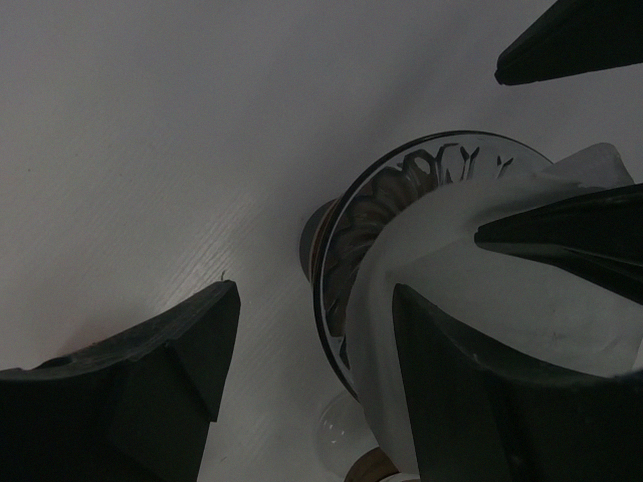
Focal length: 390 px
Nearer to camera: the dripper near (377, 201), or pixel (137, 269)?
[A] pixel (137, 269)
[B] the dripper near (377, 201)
B

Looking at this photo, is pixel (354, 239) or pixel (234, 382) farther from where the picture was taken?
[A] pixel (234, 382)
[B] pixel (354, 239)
A

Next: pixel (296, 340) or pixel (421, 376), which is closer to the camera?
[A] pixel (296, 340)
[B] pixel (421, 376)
B

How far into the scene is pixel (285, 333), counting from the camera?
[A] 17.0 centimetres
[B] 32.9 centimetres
B

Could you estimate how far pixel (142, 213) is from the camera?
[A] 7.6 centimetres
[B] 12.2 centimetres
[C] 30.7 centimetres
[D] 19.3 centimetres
C

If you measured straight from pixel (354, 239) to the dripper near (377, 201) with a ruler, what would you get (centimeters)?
1.6 centimetres.

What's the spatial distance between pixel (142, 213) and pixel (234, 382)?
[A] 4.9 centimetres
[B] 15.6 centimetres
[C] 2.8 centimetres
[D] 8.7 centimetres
B

